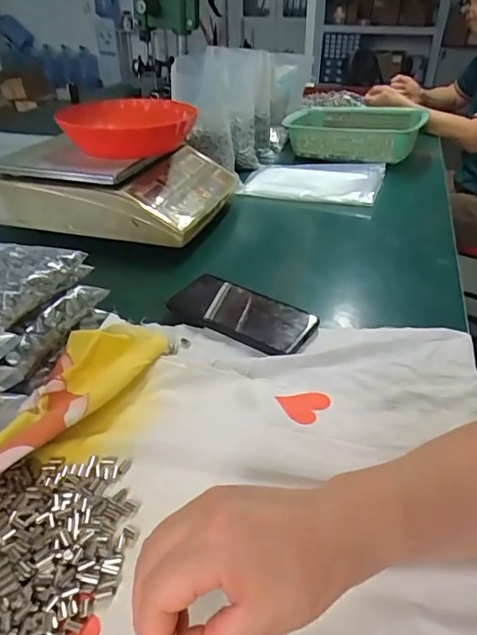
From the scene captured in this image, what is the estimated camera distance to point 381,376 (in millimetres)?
451

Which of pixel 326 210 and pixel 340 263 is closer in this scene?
pixel 340 263

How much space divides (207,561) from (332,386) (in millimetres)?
260

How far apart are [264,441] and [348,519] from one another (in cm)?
15.9

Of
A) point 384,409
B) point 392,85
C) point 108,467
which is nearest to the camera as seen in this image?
point 108,467

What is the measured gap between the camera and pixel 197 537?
0.691ft

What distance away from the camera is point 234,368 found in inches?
17.79

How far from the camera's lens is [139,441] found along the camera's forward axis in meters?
0.388

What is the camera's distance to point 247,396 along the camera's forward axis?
432mm

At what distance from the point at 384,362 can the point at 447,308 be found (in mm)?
135

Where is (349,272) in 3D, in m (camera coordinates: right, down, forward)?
(0.145, -0.059, 0.620)

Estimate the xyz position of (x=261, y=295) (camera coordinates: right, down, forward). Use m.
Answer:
(0.026, -0.026, 0.553)

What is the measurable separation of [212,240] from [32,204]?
0.264m

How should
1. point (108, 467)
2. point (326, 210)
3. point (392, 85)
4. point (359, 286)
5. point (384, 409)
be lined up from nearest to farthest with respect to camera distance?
point (108, 467)
point (384, 409)
point (359, 286)
point (326, 210)
point (392, 85)

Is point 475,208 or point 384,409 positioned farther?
point 475,208

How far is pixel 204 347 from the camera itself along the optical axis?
0.488 m

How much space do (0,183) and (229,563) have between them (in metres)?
0.650

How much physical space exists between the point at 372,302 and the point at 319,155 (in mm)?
578

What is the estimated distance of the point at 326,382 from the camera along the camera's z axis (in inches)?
17.56

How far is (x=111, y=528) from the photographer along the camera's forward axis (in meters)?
0.327

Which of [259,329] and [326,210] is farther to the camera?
[326,210]

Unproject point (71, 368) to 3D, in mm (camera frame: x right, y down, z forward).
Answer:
(-149, 46, 427)

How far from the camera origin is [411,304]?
0.560m
